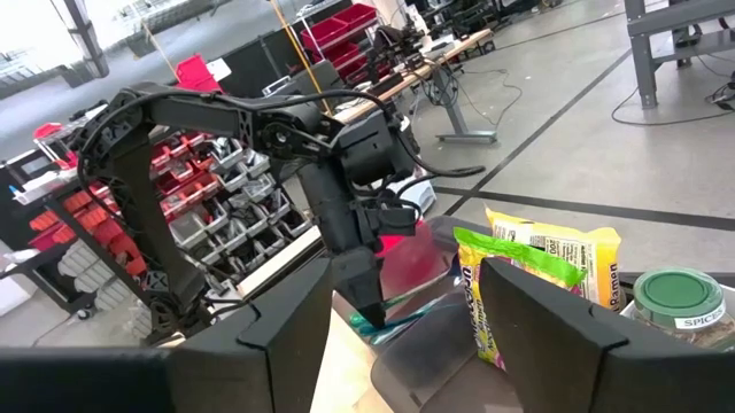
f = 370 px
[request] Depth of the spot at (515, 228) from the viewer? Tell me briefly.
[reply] The spot at (515, 228) lies at roughly 33cm from the camera.
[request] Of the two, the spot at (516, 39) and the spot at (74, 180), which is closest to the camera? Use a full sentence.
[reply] In this photo, of the spot at (516, 39) and the spot at (74, 180), the one closer to the camera is the spot at (74, 180).
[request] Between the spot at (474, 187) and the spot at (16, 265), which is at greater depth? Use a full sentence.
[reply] Of the two, the spot at (474, 187) and the spot at (16, 265), the farther is the spot at (16, 265).
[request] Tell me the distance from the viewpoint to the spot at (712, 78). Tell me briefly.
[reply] From the lens, the spot at (712, 78) is about 224cm away.
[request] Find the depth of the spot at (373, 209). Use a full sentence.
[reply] The estimated depth of the spot at (373, 209) from the camera is 42cm.
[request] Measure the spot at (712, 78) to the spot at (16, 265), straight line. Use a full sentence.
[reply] In the real scene, the spot at (712, 78) and the spot at (16, 265) are separated by 546cm, point to point.
